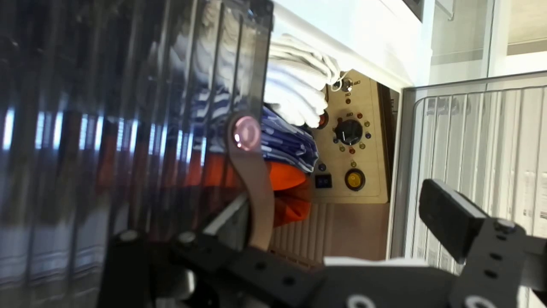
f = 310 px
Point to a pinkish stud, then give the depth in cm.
[246, 133], 15.0 centimeters
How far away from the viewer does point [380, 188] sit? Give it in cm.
31.6 centimeters.
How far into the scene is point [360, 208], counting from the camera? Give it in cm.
34.6 centimeters.
